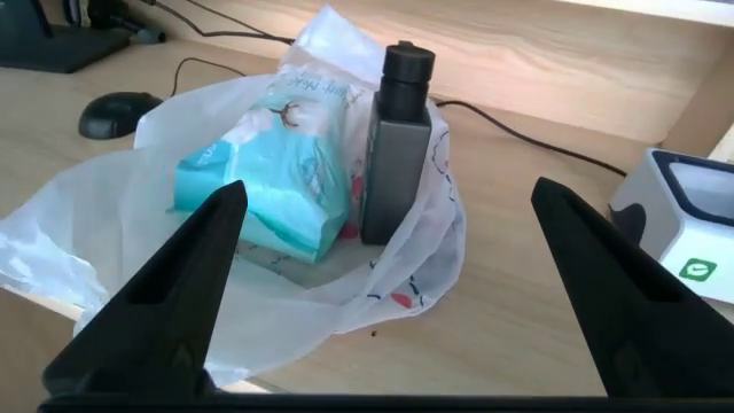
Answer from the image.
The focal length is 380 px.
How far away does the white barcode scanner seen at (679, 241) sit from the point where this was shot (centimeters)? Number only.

26.7

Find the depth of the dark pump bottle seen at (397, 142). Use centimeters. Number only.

22.6

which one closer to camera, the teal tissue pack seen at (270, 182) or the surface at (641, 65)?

teal tissue pack seen at (270, 182)

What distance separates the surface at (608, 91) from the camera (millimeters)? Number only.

520

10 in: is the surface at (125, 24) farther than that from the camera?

Yes.

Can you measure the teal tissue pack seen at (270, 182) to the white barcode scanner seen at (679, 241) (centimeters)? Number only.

28.9

